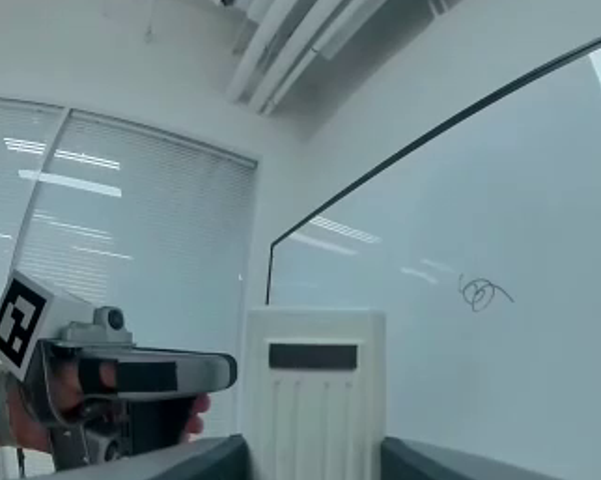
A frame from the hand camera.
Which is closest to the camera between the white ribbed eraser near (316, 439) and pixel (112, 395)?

white ribbed eraser near (316, 439)

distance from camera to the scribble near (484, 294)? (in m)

0.367

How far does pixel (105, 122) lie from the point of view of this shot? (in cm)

136.0

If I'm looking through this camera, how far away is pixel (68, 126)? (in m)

1.271

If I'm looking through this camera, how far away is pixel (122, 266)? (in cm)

121.1

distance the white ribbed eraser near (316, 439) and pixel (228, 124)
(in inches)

72.3

